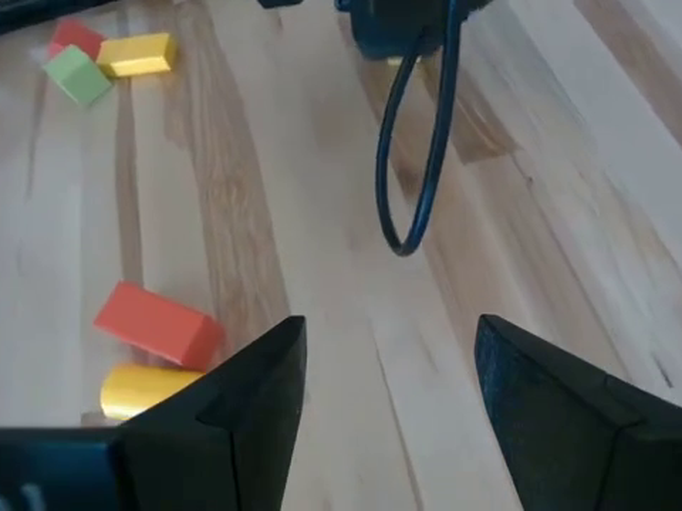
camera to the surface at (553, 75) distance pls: 323 mm.
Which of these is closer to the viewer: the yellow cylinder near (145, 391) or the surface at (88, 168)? The yellow cylinder near (145, 391).
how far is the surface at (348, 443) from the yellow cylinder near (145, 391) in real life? 111 mm.
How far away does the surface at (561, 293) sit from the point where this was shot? 257 mm.
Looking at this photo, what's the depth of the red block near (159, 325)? 254 mm.
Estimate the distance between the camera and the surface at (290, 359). 91 mm.
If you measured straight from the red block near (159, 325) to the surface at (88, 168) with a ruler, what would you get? 172 mm.
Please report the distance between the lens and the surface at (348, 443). 241 mm.
